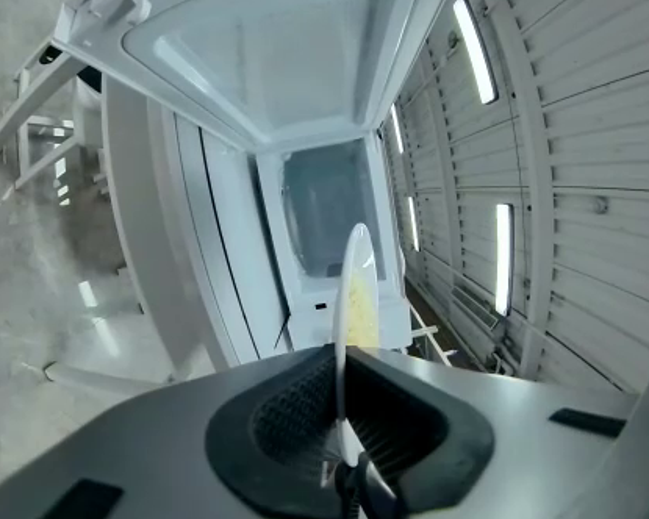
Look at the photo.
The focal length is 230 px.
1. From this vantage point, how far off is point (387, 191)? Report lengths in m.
0.382 m
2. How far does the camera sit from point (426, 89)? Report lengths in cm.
294.6 cm
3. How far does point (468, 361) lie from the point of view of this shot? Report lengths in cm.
285.8 cm
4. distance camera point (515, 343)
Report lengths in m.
2.336 m
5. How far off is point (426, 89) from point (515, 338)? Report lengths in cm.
377.4 cm
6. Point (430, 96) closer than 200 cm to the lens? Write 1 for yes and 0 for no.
0
